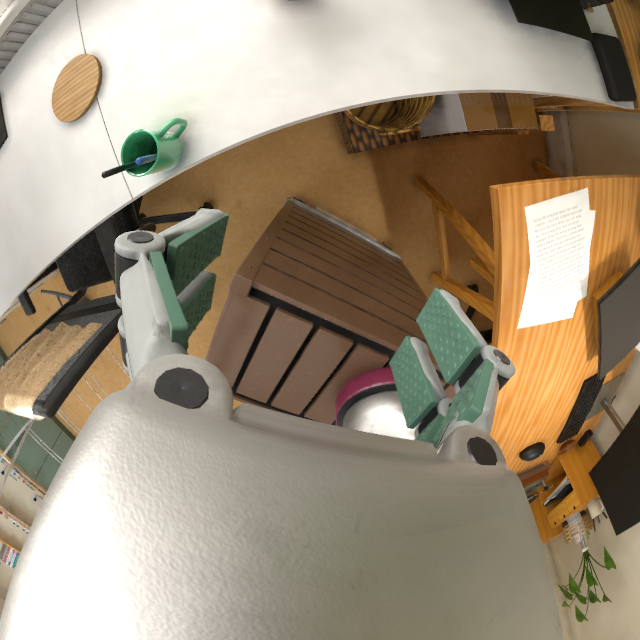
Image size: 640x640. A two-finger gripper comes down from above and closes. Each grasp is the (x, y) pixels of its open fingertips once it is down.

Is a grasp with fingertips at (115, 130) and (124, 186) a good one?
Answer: Yes

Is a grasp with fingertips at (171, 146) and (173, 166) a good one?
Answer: No

